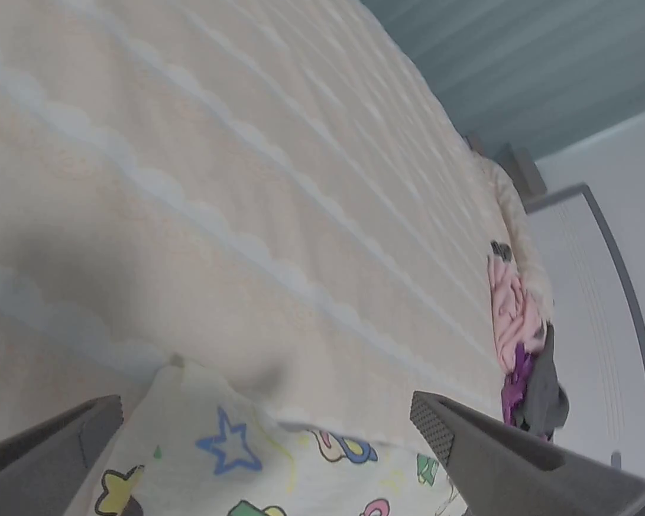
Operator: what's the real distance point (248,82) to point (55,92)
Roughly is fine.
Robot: I get 14 centimetres.
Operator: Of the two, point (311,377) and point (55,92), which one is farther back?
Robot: Farther: point (311,377)
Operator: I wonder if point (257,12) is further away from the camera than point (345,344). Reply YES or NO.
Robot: YES
